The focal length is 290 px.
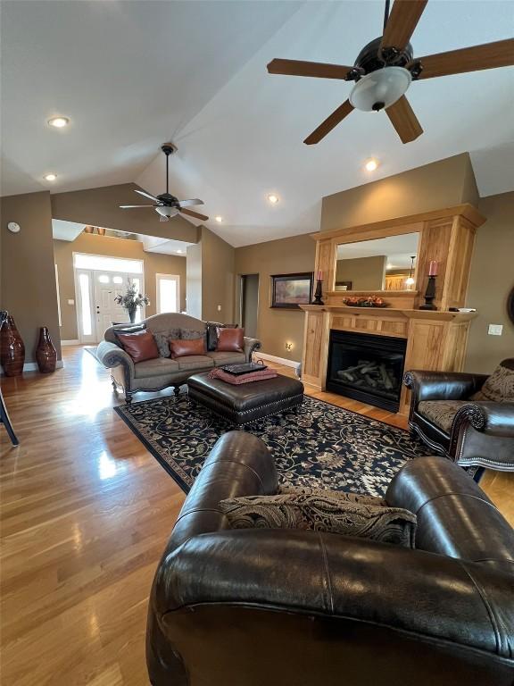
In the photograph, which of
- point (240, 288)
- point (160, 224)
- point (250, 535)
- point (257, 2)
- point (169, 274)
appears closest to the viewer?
point (250, 535)

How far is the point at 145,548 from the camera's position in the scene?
1.55 metres

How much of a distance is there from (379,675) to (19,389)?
4.80 m

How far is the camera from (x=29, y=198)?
4.50m

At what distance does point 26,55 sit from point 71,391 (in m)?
3.38

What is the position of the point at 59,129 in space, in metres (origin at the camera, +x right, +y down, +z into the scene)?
(-2.02, -2.18, 2.94)

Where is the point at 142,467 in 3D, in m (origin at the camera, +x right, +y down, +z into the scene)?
(-0.90, 0.98, 2.26)

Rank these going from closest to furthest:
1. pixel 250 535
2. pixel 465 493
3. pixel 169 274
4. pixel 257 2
pixel 250 535
pixel 465 493
pixel 257 2
pixel 169 274

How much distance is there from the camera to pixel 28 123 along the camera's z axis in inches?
107

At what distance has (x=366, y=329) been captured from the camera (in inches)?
150

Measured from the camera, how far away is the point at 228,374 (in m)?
3.22

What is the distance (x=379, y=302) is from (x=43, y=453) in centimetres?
382

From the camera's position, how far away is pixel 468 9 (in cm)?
198

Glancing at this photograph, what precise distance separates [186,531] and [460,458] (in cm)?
215

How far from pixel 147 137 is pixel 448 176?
3.62 m

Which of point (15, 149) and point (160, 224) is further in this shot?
point (160, 224)

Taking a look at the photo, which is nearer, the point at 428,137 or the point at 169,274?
the point at 428,137

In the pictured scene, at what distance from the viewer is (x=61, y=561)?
1470mm

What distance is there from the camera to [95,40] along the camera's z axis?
1987mm

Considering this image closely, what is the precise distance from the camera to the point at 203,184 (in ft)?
16.2

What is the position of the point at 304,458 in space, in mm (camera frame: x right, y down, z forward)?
(406, 982, 2439)

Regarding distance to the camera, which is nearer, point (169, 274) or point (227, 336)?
point (227, 336)

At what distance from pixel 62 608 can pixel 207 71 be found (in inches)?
157
